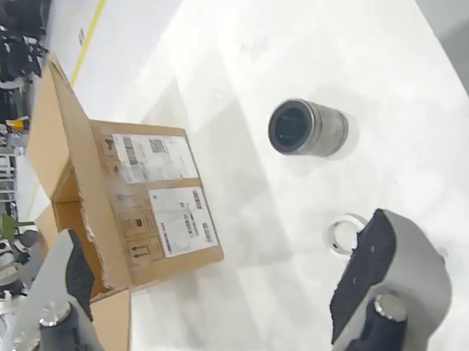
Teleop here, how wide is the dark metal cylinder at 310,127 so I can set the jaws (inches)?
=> 1.8
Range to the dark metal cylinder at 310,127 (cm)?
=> 24.6
